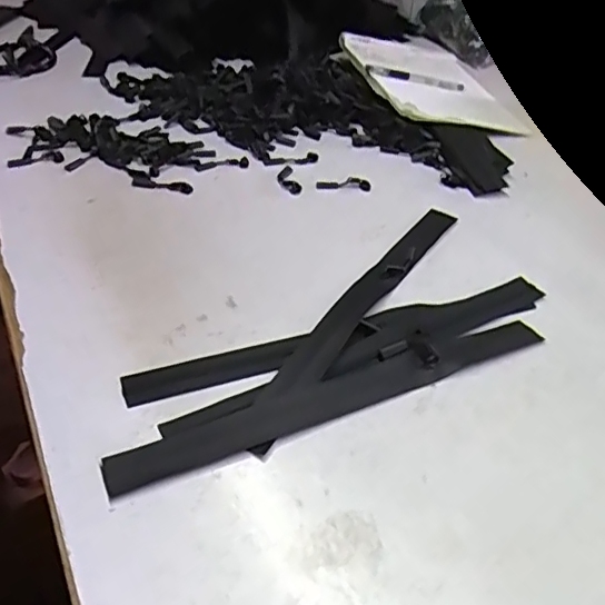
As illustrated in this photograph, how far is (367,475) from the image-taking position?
1.362 ft

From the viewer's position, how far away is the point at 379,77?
83.2 centimetres

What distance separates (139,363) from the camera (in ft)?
1.545

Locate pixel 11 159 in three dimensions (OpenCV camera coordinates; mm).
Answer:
(-310, -153, 669)

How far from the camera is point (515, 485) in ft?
1.340

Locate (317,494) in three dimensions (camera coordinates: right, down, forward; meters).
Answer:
(0.010, 0.123, 0.400)

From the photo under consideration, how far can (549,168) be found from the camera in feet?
2.543

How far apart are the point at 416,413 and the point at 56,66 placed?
0.710 meters

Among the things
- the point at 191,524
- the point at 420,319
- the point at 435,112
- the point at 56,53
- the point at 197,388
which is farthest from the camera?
the point at 56,53

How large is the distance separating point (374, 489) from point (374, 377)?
3.64 inches

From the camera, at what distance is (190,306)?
516 millimetres

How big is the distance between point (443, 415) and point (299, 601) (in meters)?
0.171

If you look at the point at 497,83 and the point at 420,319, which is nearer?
the point at 420,319

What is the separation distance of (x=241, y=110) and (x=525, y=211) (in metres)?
0.348

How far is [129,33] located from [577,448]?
0.777m

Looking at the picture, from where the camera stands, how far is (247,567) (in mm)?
361

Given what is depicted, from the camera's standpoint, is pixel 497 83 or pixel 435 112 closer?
pixel 435 112

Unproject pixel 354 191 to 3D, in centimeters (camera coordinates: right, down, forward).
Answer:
(5.6, -11.9, 67.3)

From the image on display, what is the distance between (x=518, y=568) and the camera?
36.6 cm

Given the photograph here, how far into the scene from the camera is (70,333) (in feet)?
1.608

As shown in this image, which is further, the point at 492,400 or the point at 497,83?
the point at 497,83

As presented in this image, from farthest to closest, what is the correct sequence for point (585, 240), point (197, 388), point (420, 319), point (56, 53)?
point (56, 53)
point (585, 240)
point (420, 319)
point (197, 388)

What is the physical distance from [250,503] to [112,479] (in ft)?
0.287
